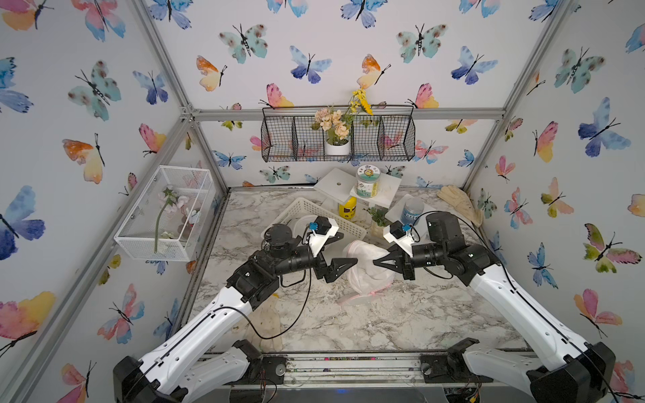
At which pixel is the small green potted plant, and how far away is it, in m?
(378, 214), 1.009 m
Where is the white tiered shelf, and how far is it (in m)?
(338, 185), 1.033 m
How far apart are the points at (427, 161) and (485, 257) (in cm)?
72.8
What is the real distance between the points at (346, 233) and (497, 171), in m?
0.67
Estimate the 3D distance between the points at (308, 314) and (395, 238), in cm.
44.9
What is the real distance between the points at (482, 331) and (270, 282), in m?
0.73
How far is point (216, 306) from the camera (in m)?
0.47
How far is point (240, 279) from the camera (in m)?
0.51
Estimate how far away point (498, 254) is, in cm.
103.9
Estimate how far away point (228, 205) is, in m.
1.18
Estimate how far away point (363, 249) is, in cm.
67.4
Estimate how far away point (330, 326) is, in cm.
83.7
